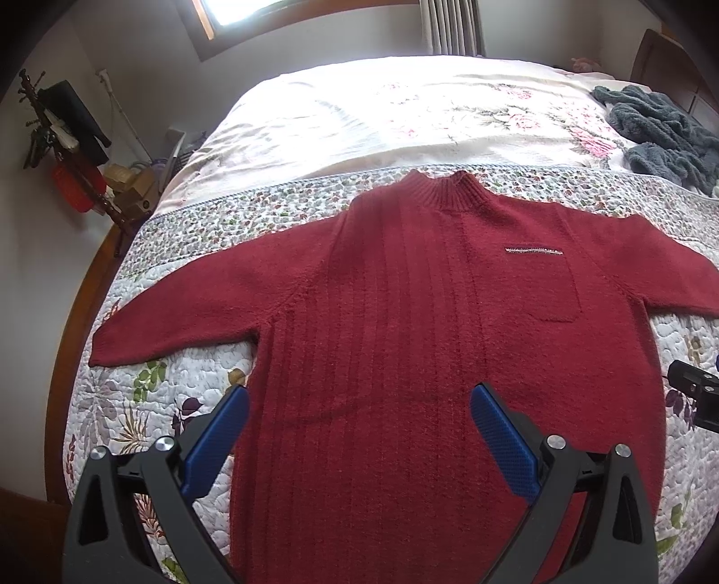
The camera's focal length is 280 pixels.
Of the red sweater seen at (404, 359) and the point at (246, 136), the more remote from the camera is the point at (246, 136).
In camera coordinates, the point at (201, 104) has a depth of 1.277 metres.
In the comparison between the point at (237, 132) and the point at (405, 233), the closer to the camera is the point at (405, 233).
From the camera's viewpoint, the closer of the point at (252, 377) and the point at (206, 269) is the point at (252, 377).
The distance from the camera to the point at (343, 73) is 0.731 metres.
